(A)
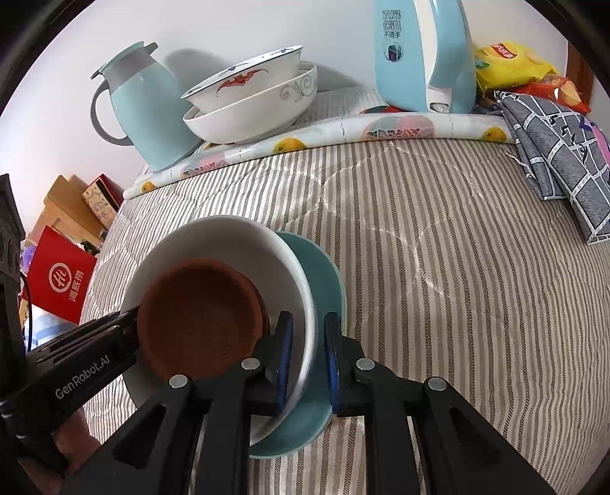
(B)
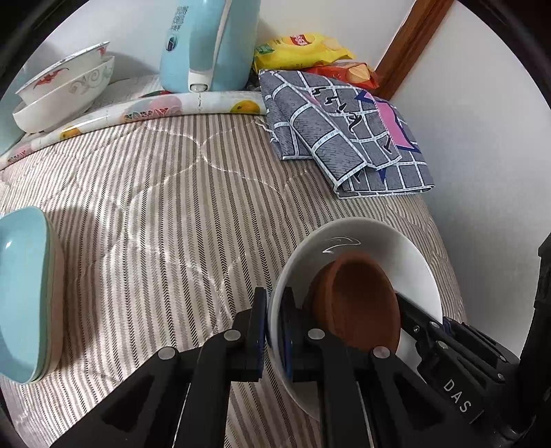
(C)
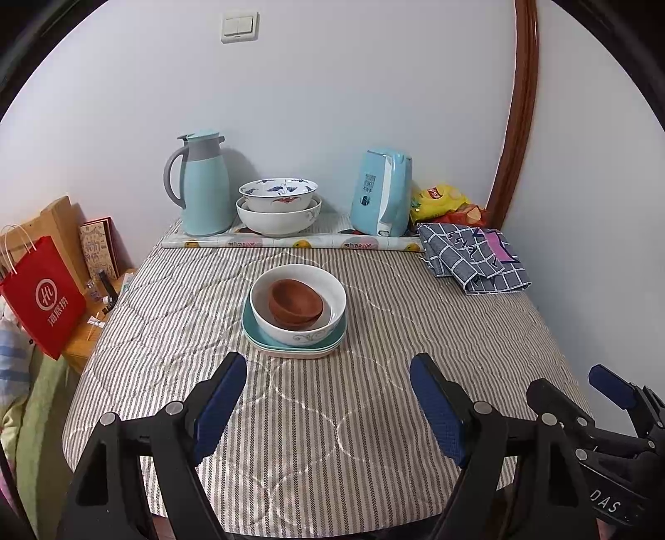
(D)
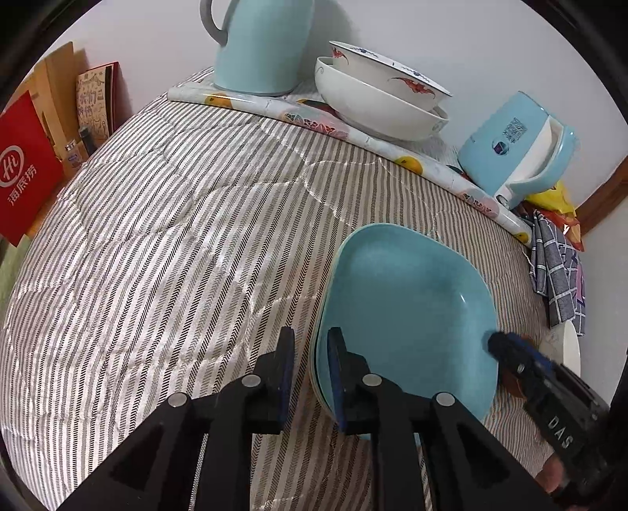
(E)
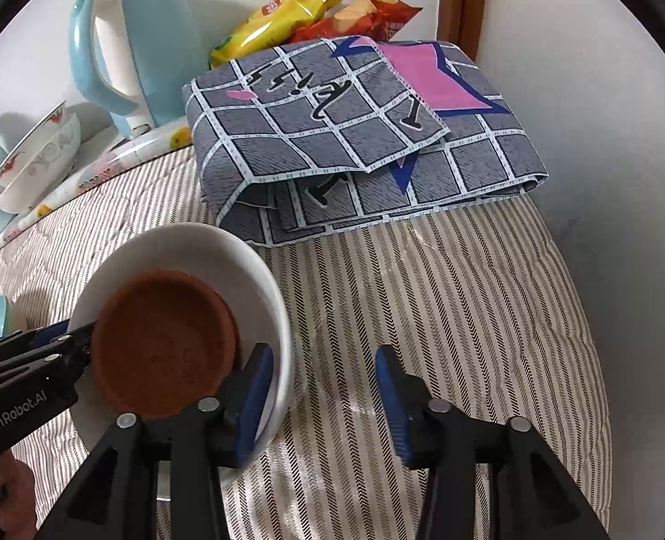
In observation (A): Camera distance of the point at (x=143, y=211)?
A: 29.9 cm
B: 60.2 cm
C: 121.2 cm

A

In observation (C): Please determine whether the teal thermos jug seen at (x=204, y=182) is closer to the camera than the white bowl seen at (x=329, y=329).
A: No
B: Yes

A

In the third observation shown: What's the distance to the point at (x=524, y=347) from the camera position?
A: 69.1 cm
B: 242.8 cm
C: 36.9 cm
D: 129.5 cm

C

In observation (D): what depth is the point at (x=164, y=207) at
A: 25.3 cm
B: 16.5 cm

B

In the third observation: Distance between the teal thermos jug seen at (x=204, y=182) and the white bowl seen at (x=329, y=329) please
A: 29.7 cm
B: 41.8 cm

B

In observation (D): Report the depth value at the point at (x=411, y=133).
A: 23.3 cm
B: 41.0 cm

A

